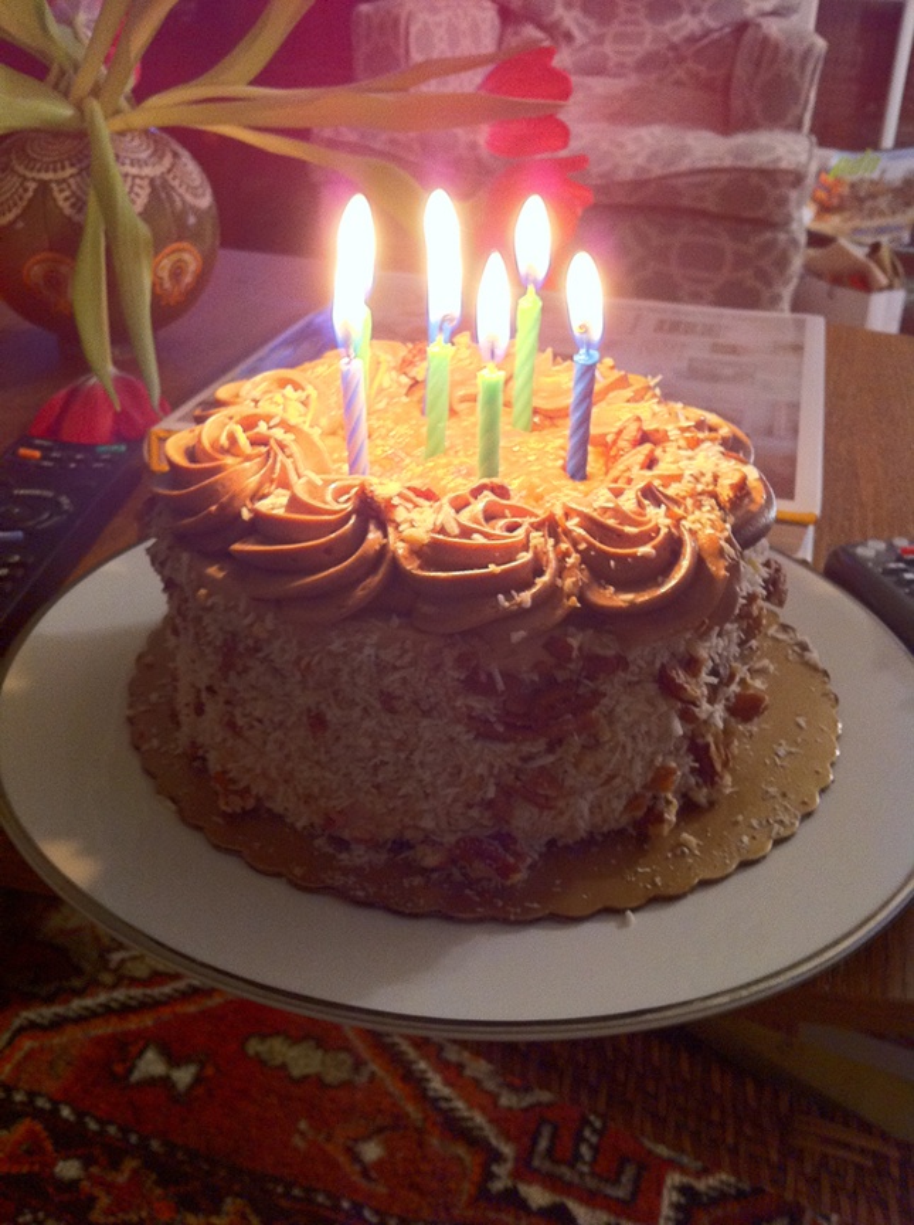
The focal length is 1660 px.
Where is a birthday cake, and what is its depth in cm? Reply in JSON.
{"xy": [461, 618], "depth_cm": 50.6}
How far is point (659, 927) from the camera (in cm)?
51.0
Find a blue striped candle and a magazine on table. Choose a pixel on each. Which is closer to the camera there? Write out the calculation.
Blue striped candle: pixel (583, 359), depth ≈ 55.9 cm
Magazine on table: pixel (651, 346), depth ≈ 89.9 cm
Depths: 55.9 < 89.9
Closer to the camera: blue striped candle
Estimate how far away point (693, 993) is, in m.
0.483
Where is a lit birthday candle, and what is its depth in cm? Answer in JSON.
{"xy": [350, 338], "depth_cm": 57.0}
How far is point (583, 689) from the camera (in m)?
0.521
